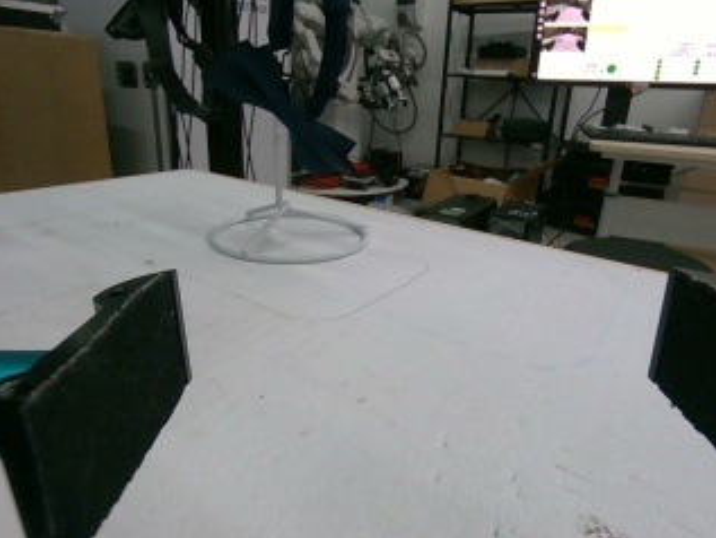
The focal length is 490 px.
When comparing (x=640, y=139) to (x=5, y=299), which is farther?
(x=640, y=139)

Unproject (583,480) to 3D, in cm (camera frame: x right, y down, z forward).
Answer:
(8.5, 7.9, 18.2)

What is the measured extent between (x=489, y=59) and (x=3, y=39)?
8.114ft

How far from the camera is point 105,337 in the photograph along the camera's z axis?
0.070 meters

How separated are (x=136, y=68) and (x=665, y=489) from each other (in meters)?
2.412

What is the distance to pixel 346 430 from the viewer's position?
204 millimetres

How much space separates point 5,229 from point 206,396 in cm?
33.1

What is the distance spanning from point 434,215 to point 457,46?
202.8 cm

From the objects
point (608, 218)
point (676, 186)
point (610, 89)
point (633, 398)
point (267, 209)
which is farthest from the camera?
point (676, 186)

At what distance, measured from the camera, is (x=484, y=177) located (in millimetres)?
2780

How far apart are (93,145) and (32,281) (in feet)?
6.066

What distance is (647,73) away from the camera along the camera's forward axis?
1.481 m

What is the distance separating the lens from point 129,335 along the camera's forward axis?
0.077 metres

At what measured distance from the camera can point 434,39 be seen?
3.222 metres

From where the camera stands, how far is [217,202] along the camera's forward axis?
0.550m

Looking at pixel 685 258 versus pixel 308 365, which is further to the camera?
pixel 685 258

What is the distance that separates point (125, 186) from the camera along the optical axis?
602 millimetres

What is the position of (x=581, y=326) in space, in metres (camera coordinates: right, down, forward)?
(0.137, 0.035, 0.298)

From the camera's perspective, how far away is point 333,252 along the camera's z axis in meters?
0.411

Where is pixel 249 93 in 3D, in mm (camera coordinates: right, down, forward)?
(-72, -117, 327)

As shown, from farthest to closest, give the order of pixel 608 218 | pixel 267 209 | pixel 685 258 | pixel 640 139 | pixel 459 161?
pixel 459 161
pixel 608 218
pixel 640 139
pixel 685 258
pixel 267 209

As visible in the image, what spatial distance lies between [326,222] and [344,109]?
9.655 feet

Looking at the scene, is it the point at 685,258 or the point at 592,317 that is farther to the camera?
the point at 685,258
